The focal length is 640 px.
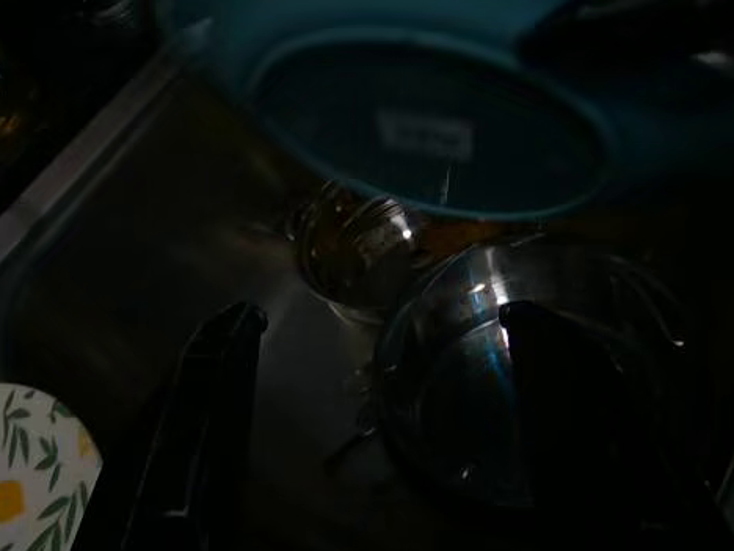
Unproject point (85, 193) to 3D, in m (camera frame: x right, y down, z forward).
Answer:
(-0.176, -0.051, 0.383)

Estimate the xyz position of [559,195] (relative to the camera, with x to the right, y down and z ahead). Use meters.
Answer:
(0.071, -0.030, 0.234)

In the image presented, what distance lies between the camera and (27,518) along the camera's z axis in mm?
191

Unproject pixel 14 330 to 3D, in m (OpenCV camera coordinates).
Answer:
(-0.187, 0.029, 0.327)

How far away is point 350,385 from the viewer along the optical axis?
0.451 metres

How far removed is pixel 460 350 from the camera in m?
0.387

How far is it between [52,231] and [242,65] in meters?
0.223

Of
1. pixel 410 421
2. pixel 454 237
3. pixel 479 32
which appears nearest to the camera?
pixel 479 32

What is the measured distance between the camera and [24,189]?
1.220 feet

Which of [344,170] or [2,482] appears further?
[344,170]

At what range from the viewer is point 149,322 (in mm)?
407

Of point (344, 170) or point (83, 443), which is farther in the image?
point (344, 170)

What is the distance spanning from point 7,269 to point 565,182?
30.6 cm

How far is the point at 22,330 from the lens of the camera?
0.328 m

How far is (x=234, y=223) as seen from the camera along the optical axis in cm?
48.1

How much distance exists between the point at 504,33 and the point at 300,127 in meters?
0.106

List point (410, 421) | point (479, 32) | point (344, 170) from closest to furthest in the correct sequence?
point (479, 32), point (344, 170), point (410, 421)

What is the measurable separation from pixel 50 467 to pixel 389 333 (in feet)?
0.675

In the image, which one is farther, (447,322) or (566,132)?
(447,322)

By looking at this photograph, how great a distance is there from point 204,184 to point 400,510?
0.260 m

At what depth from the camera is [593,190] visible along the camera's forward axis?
0.717 ft

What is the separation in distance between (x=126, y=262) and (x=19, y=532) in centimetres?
23.1

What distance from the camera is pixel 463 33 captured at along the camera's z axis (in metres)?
0.165
